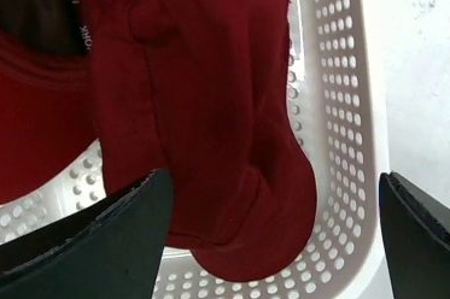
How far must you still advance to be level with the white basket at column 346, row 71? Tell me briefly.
About 12.8 cm, forward only.
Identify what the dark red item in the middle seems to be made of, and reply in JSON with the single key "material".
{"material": "fabric"}
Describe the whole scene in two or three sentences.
A white basket with rows of small holes holds soft, dark red cloth items, one in the middle and another at the left with a dark inside. A pale surface shows to the right of the basket. Two black gripper fingers reach in from the lower left and right.
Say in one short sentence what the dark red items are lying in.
They are lying in a white basket with many small holes.
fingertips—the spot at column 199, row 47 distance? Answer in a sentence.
It measures 6.9 cm.
